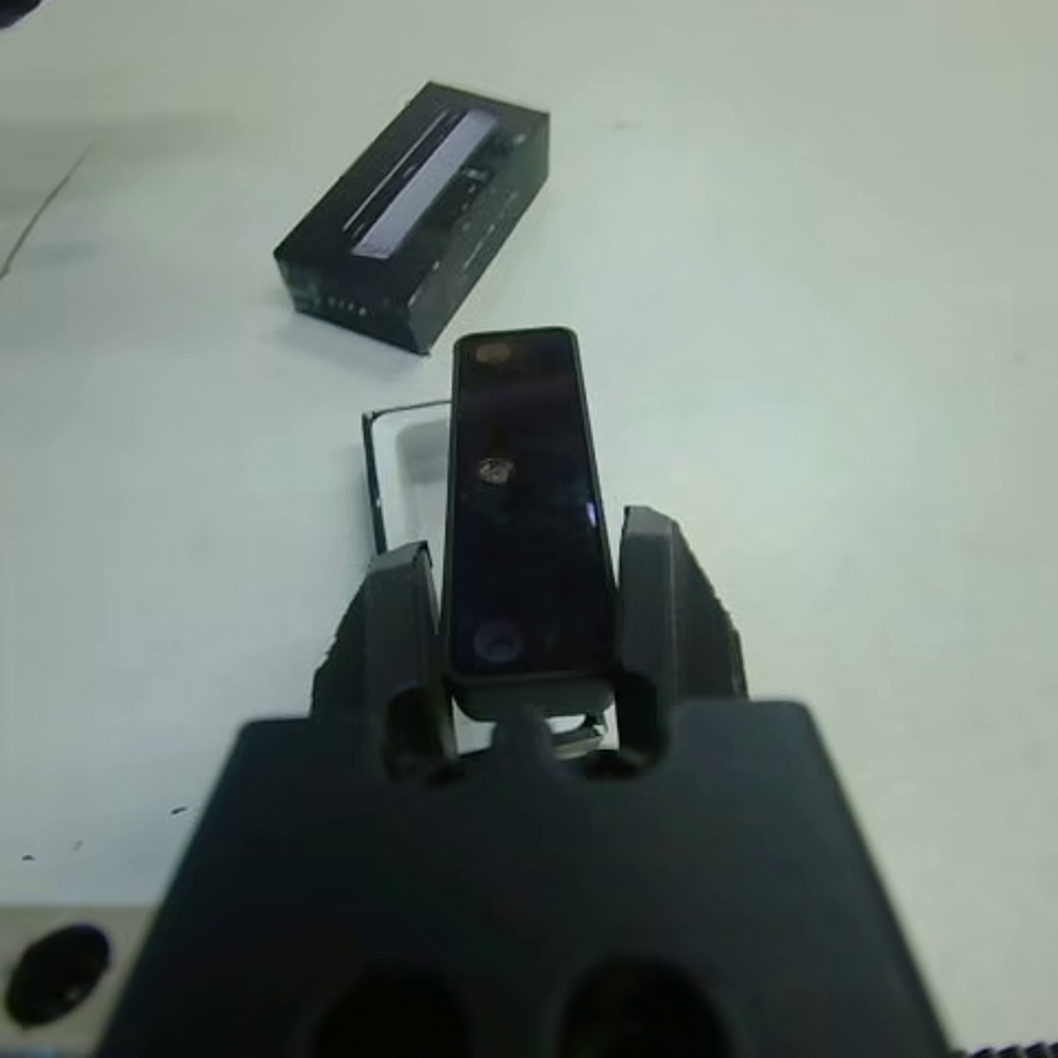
the box at (391,252) grasp width: 2.3 inches.
